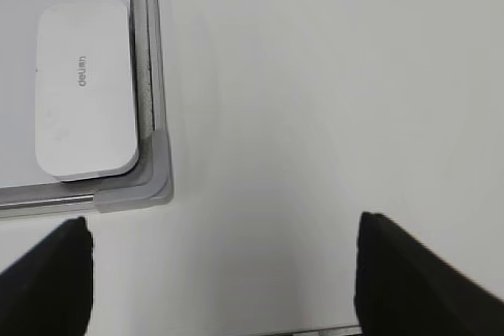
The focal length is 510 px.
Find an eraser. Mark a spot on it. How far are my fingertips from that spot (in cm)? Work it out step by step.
Where the fingertips would meet: pixel (222, 251), depth ≈ 12.1 cm
Eraser: pixel (85, 88), depth ≈ 32.3 cm
Ahead = object depth - fingertip depth = 32.3 - 12.1 = 20.2 cm
Right of the fingertips ≈ -8.9 cm
Down from the fingertips ≈ -6.1 cm
Distance = √(ahead² + right² + down²) = √(20.2² + (-8.9)² + (-6.1)²) = 22.9 cm
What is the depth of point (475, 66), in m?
0.369
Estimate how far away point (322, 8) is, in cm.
39.6
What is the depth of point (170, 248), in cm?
31.2
